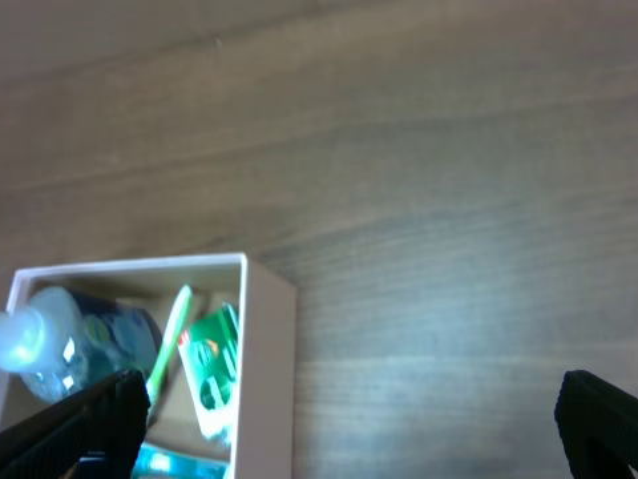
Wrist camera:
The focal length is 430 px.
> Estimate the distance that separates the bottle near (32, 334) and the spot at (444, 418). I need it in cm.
roughly 28.3cm
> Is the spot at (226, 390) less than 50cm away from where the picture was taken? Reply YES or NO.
YES
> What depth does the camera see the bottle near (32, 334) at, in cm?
Looks like 28.0cm.
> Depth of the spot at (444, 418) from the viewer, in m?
Looks like 0.313m.
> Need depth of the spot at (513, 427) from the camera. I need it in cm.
I'd estimate 29.8cm.
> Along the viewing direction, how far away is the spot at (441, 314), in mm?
About 337mm from the camera.
